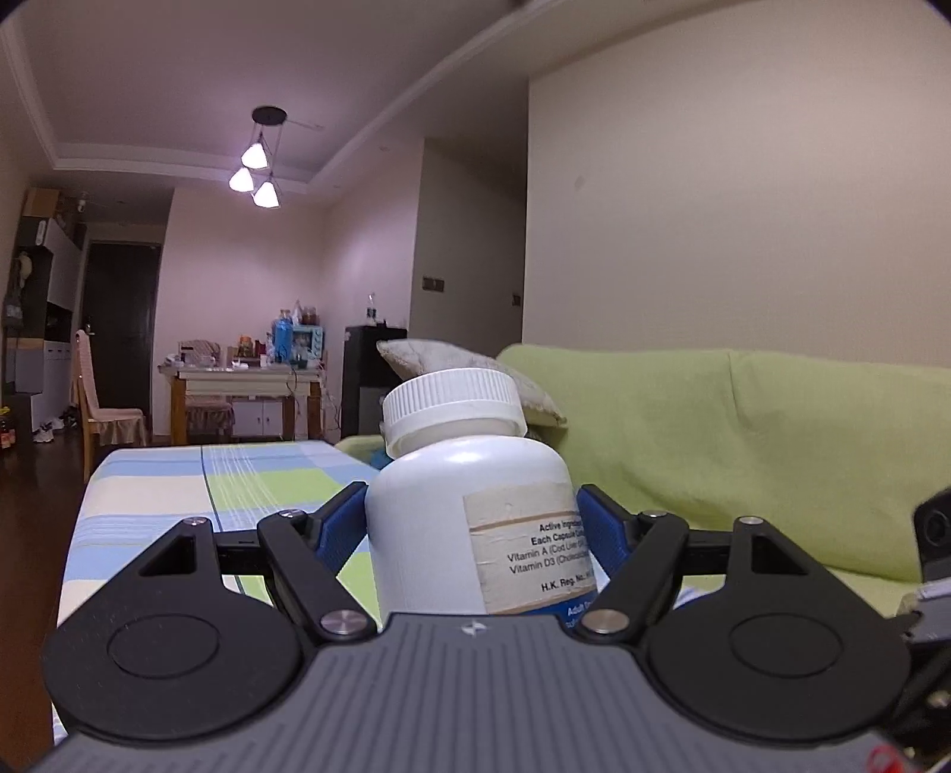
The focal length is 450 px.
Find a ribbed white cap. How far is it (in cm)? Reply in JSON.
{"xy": [437, 406], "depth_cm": 13.5}
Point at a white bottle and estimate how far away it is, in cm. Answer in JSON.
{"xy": [474, 524], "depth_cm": 11.5}
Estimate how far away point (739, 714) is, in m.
0.041
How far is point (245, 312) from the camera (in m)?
4.051
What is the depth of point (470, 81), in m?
2.183
